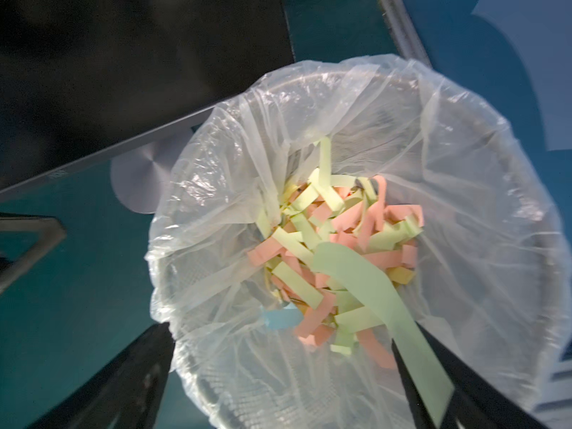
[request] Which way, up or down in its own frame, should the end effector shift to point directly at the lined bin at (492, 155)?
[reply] up
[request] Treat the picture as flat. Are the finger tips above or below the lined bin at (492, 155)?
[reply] below
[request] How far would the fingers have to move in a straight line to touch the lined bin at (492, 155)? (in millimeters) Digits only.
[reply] 158
